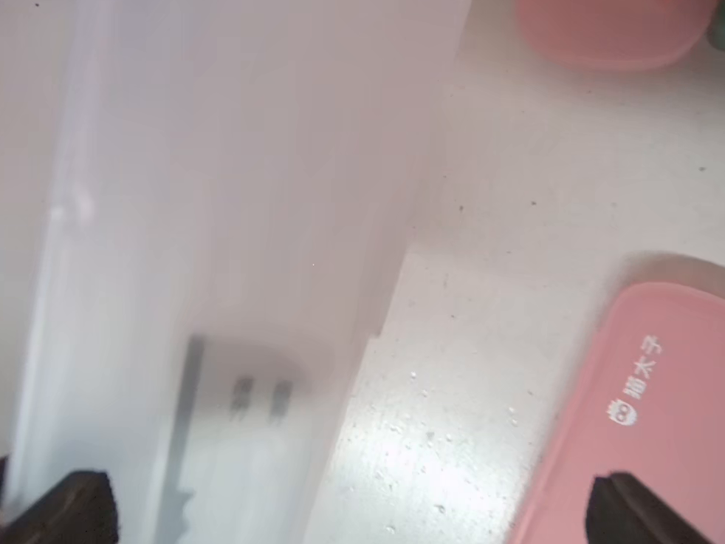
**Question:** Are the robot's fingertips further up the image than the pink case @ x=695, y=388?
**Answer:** nope

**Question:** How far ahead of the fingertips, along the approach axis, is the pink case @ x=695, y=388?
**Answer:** 0.091 meters

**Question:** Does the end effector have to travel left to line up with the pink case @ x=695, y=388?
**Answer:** nope

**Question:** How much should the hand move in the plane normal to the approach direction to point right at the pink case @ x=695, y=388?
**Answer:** right 0.136 meters / down 0.060 meters

